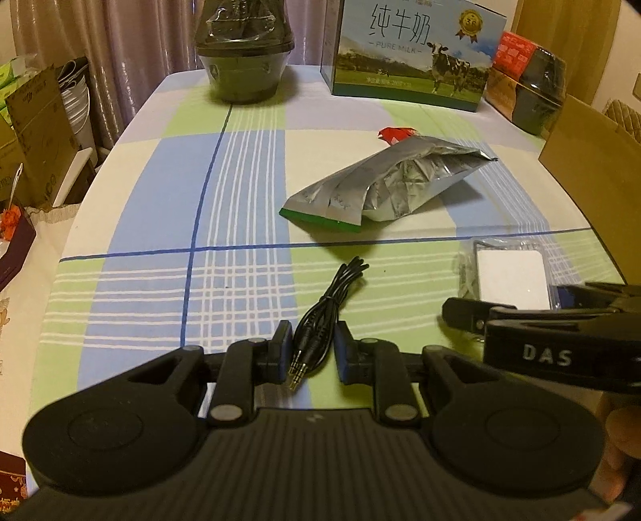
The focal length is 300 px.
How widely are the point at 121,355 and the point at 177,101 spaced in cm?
36.9

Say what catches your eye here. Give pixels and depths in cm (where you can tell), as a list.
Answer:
- black audio cable (321, 317)
- checked tablecloth (240, 192): 24.7 cm
- red scrap (395, 133)

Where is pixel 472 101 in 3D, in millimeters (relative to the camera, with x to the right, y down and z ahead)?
(278, -275, 432)

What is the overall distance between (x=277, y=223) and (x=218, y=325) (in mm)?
93

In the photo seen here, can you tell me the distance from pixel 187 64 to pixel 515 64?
4.121ft

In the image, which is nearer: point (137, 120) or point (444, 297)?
point (444, 297)

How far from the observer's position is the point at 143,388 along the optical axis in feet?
0.201

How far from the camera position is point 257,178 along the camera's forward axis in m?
0.261

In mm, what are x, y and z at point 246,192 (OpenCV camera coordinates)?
(-62, -53, 247)

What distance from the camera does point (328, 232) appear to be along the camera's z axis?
22.7 cm

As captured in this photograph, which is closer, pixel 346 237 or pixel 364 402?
pixel 364 402

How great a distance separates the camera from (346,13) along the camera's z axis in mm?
302

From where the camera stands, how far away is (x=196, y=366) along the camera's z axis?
8.1 cm

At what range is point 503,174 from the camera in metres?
0.323

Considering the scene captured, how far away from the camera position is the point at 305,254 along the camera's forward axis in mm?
212

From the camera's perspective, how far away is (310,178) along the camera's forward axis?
26.7 centimetres
